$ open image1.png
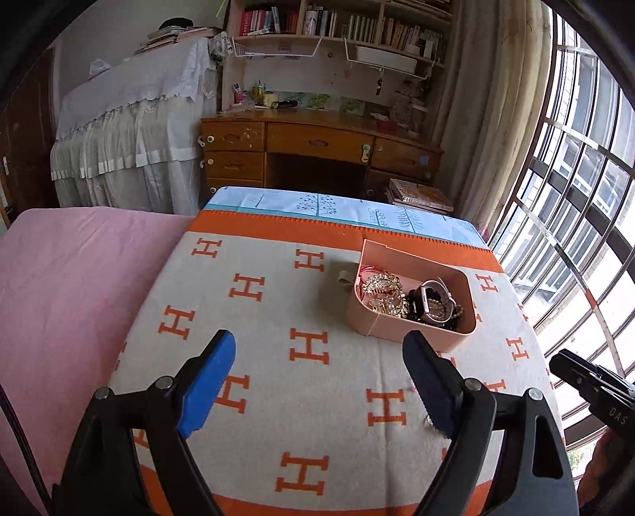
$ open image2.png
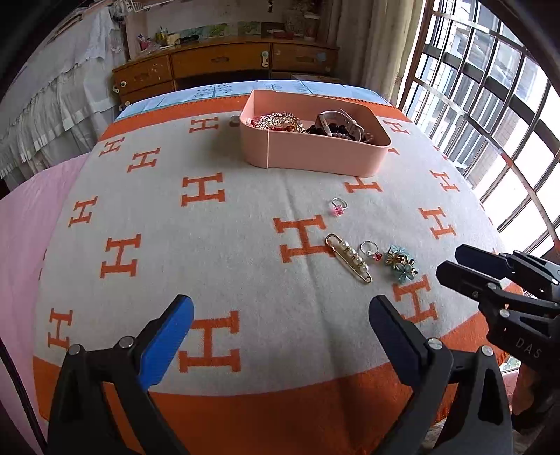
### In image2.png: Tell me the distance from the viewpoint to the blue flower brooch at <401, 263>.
About 163 mm.

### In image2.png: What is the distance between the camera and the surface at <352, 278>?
About 166 mm.

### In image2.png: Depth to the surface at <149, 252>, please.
About 167 mm.

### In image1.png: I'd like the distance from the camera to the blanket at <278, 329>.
About 288 mm.

